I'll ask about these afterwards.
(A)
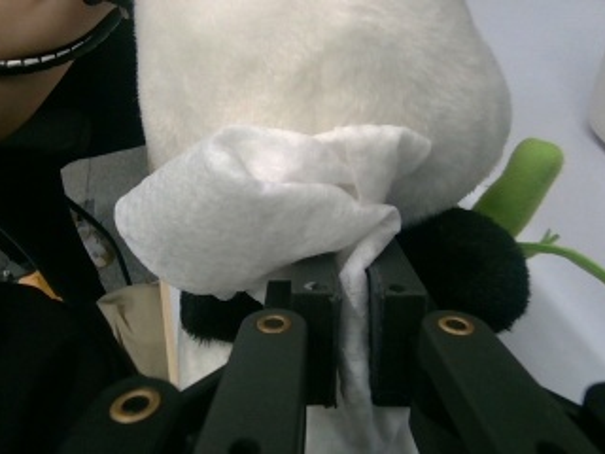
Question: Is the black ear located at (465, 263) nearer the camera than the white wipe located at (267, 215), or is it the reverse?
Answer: the white wipe

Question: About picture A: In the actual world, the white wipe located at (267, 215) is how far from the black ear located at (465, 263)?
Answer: 0.060 m

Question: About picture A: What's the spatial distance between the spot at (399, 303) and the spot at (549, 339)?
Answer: 0.196 m

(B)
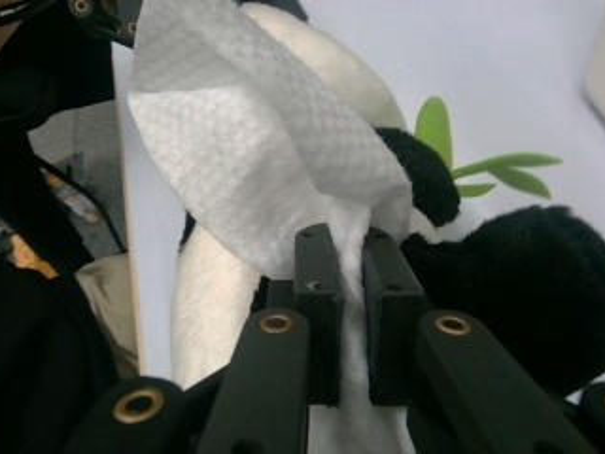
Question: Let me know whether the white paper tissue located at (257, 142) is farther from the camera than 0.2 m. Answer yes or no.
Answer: no

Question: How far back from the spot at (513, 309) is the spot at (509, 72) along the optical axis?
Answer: 0.230 m

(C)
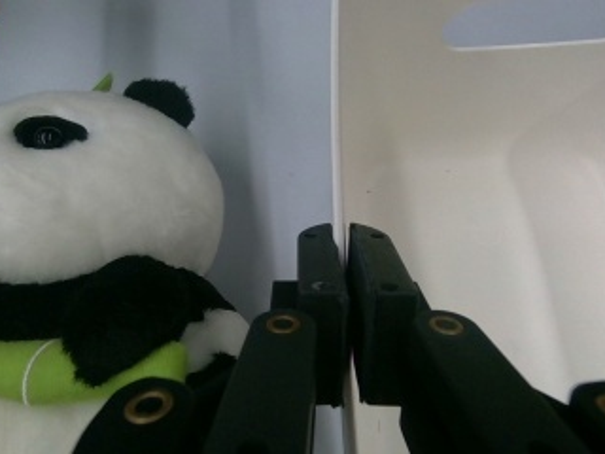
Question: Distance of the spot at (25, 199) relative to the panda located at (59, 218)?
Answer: 0.013 m

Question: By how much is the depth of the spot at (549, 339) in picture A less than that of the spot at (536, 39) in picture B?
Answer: 0.111 m

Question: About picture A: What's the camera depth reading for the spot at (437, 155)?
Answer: 0.100 m

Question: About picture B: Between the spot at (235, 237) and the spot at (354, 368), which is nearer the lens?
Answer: the spot at (354, 368)

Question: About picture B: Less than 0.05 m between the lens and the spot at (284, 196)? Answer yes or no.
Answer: no

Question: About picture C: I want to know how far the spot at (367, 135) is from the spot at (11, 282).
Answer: 0.180 m

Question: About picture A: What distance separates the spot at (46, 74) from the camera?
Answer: 0.332 m

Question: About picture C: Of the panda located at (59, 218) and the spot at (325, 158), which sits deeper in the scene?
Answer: the spot at (325, 158)

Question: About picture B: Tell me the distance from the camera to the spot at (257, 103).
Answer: 0.101 m

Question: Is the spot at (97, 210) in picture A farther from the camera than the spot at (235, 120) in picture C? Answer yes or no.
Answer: yes

